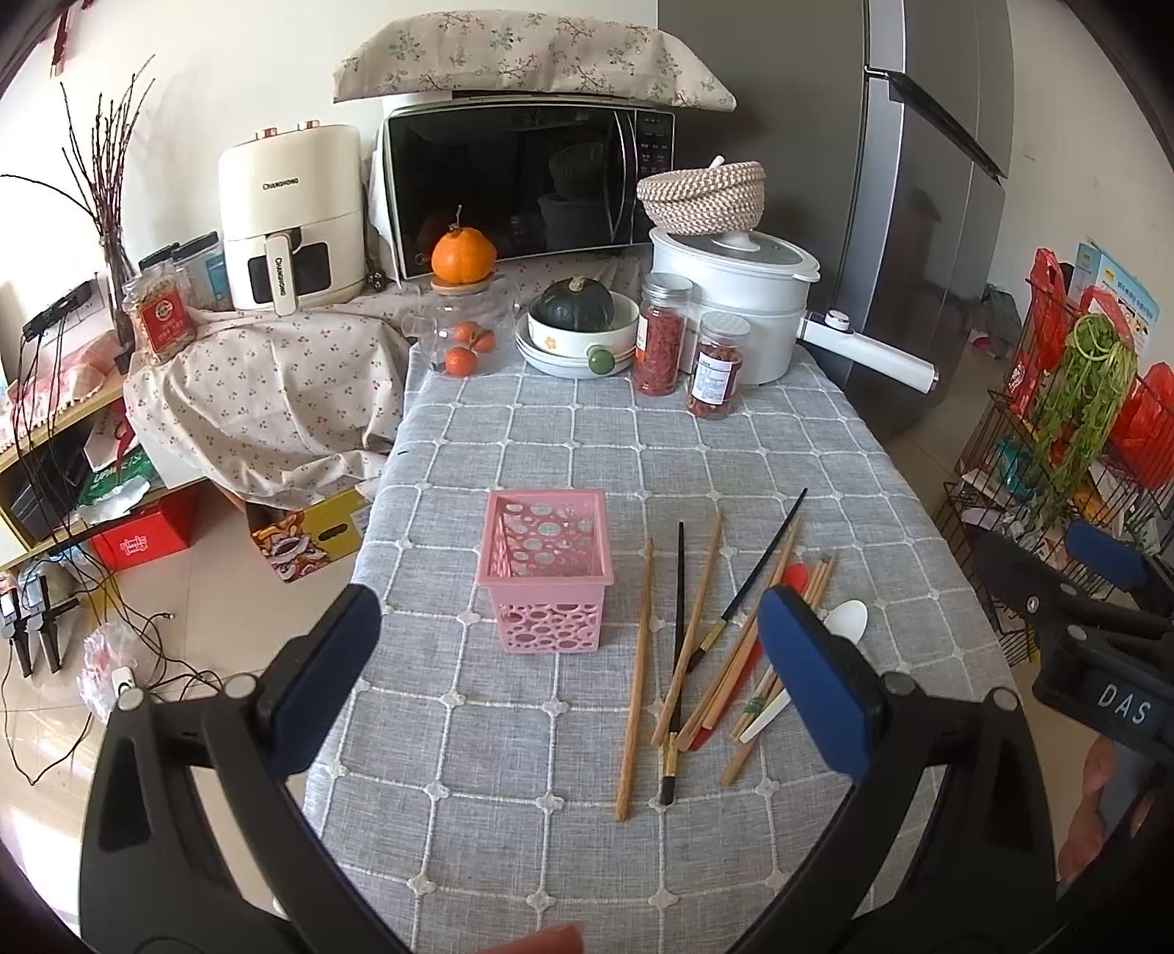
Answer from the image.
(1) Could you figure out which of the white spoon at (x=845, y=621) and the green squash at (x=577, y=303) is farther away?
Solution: Farther: the green squash
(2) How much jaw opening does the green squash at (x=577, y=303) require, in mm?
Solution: Somewhere near 100 millimeters.
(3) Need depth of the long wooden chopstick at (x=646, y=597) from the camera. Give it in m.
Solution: Maybe 0.340 meters.
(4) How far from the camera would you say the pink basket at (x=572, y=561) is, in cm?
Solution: Somewhere near 33.8 centimeters.
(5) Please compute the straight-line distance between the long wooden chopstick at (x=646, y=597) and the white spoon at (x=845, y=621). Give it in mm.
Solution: About 172 millimeters.
